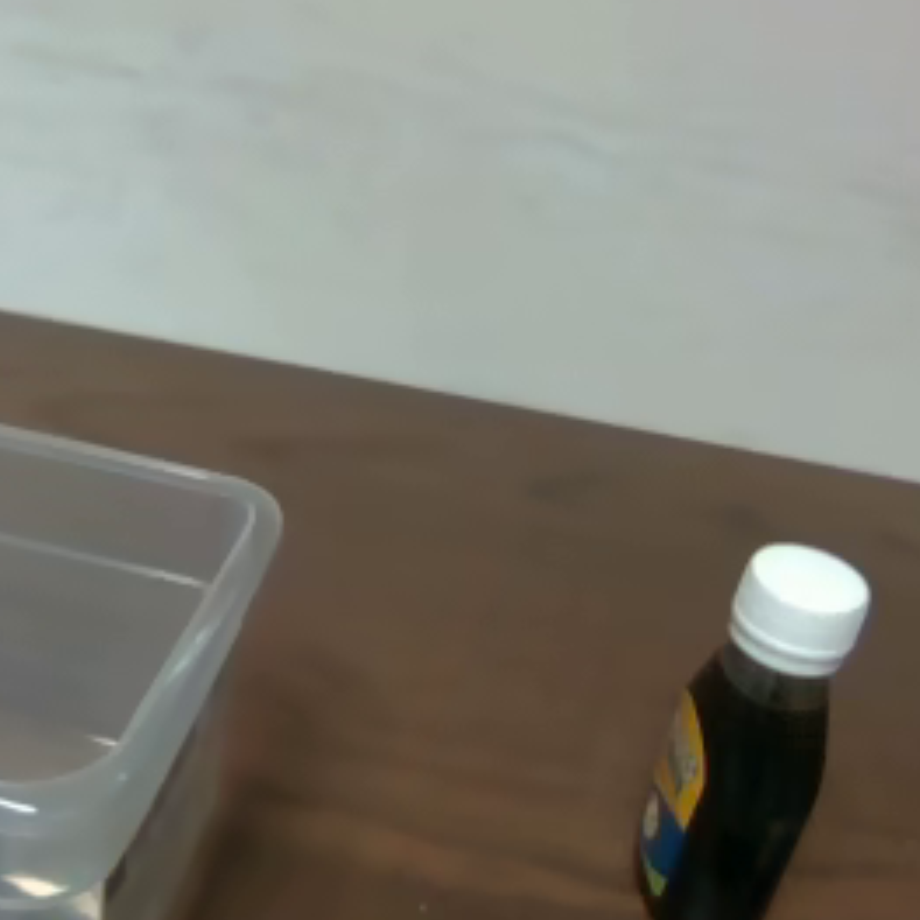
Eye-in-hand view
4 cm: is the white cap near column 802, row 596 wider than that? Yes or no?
No.
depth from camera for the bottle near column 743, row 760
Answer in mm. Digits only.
287
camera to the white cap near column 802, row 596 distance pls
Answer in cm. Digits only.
27.0
